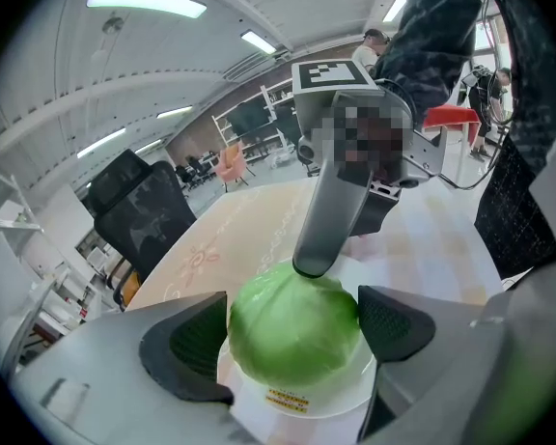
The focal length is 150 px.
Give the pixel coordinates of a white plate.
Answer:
[348, 391]

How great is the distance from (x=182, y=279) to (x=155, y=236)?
56.2cm

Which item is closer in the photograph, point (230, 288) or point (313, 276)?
point (313, 276)

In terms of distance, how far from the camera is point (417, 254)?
0.117 metres

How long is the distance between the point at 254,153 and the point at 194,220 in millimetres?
3758

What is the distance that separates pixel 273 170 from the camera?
3.000 meters

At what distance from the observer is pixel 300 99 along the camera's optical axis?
86 millimetres

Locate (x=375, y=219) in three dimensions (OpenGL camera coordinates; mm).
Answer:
(101, 2, -132)

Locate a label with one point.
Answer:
(287, 397)

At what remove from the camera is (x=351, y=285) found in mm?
123

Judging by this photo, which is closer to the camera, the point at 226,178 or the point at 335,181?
the point at 335,181

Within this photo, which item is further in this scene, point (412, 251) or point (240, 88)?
point (240, 88)

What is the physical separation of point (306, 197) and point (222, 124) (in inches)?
181.79

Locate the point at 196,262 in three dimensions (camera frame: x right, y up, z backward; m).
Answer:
(-0.158, -0.077, -0.261)

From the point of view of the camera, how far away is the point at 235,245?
0.835ft

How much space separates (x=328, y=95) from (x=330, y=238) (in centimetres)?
9.8

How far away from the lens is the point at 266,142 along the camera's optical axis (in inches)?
142.21

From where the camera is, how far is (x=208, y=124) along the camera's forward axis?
359.5 centimetres

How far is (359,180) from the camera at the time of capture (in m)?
0.068
